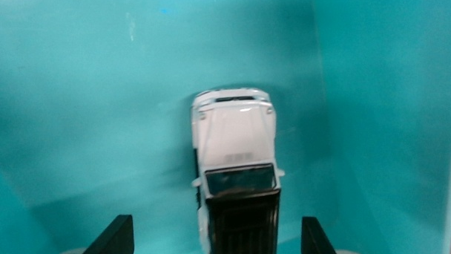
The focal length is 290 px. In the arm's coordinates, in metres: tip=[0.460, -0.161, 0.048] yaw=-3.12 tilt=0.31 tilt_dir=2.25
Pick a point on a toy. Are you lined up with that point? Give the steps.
Toy: pixel (236, 183)
Going straight down, the gripper lands at: (219, 220)
Offset right in the image ≈ 0.011 m
Offset up in the image ≈ 0.019 m
Image right, in the arm's axes = (cos(yaw), sin(yaw)) = (cos(-3.12), sin(-3.12)) = (-1.000, -0.022)
Image up, in the arm's axes = (-sin(yaw), cos(yaw)) = (0.022, -1.000)
Move = offset right × image right + offset up × image up = 0.011 × (-1.000, -0.022) + 0.019 × (0.022, -1.000) = (-0.011, -0.019) m
Goal = tip + move = (0.460, -0.161) + (-0.011, -0.019) = (0.449, -0.180) m
Length of the move = √((-0.011)² + (-0.019)²) = 0.022 m
Lined up (within 0.02 m)? 0.022 ≥ 0.02, so no
